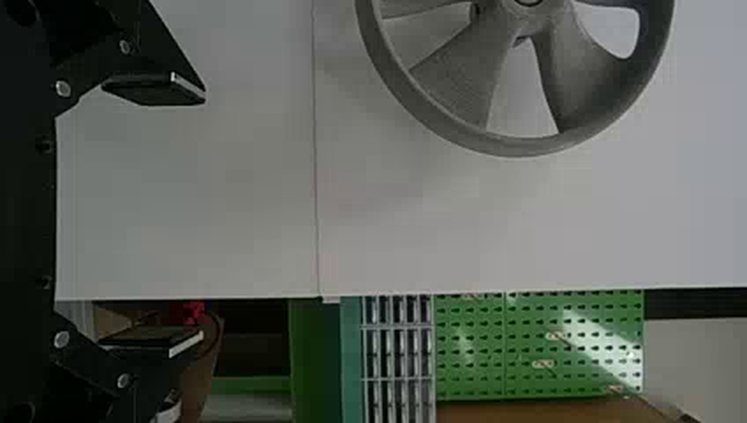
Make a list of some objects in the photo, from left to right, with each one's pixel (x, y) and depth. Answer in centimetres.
- gray metal grate: [399, 378]; 116.3 cm
- green perforated panel: [513, 344]; 131.8 cm
- gray spoked wheel: [587, 87]; 35.6 cm

